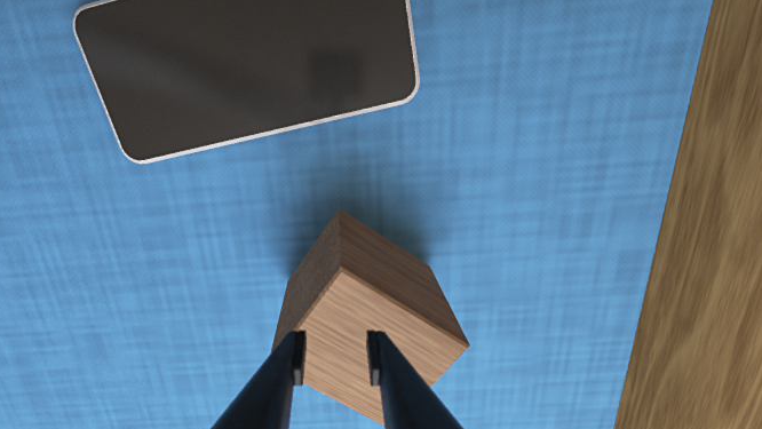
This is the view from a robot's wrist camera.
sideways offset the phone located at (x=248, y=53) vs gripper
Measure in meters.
Left 0.04 m.
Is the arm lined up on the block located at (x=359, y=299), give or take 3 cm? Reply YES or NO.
YES.
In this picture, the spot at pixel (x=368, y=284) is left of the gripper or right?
Right.
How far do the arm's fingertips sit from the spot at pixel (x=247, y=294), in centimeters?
13 cm.
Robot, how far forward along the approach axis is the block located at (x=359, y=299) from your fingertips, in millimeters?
38 mm.
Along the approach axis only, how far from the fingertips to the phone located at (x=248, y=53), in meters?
0.11 m.
